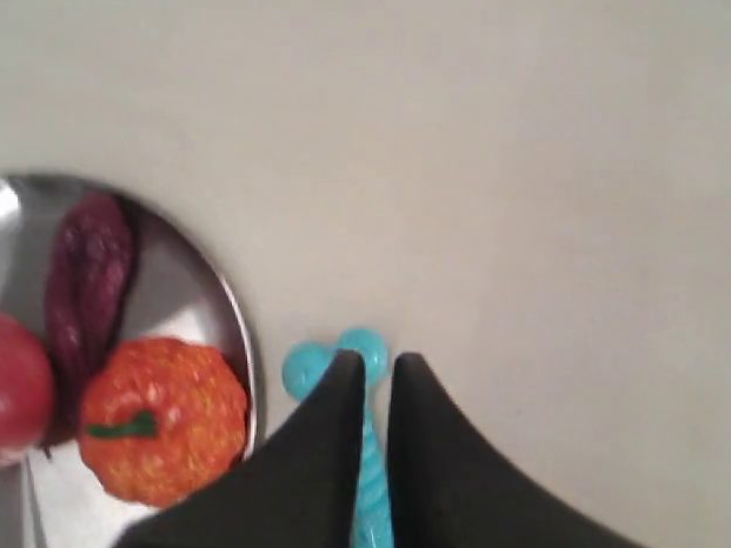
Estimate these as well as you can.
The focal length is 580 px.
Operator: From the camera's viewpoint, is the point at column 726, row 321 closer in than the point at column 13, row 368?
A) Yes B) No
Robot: B
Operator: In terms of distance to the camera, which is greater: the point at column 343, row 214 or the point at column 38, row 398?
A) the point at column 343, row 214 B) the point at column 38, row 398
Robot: A
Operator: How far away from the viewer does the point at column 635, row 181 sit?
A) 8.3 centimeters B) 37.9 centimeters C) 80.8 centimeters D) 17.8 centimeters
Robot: B
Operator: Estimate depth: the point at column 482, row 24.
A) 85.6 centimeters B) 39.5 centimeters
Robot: B
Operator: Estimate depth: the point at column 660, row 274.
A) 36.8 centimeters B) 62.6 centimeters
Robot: A
